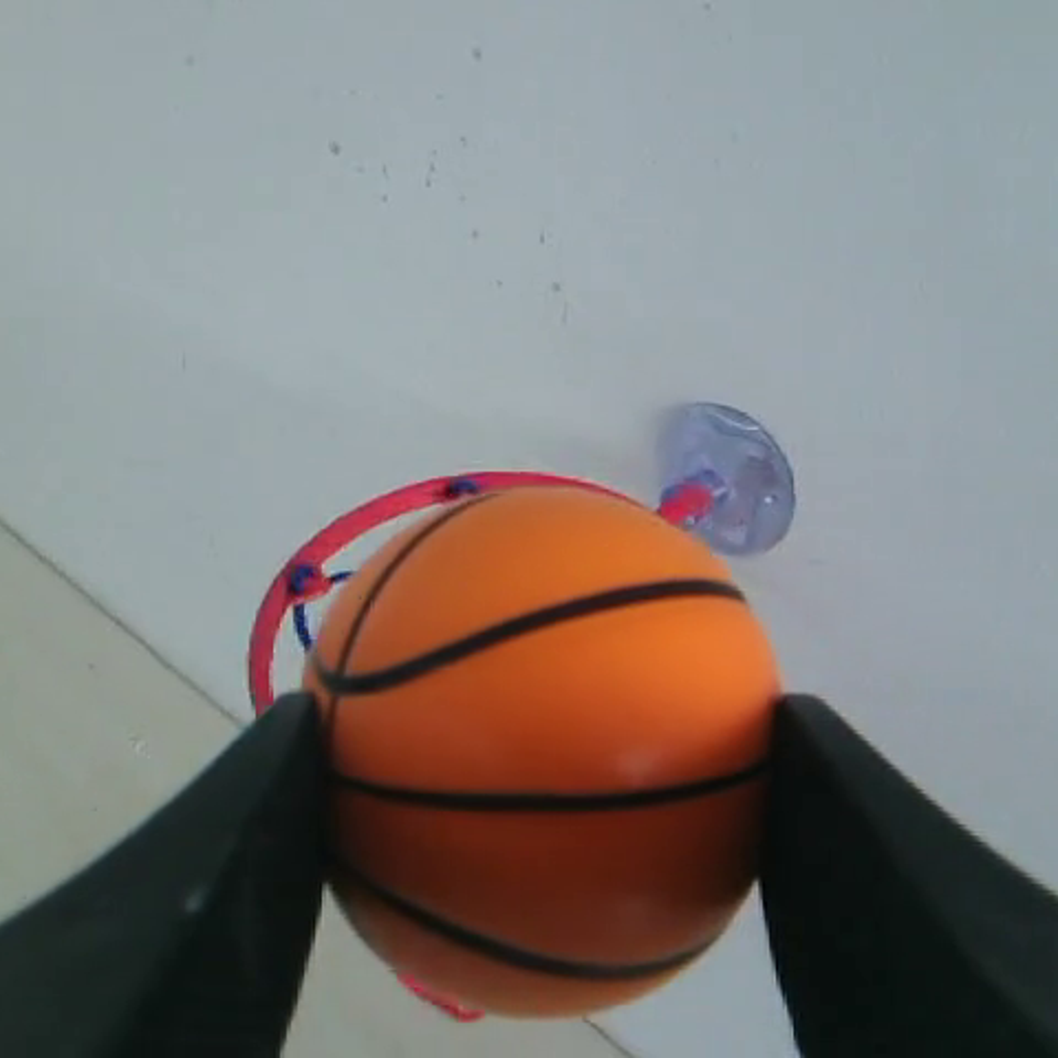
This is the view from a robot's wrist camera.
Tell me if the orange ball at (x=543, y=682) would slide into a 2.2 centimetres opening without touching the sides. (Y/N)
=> N
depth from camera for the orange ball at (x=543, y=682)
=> The orange ball at (x=543, y=682) sits about 10.0 centimetres away.
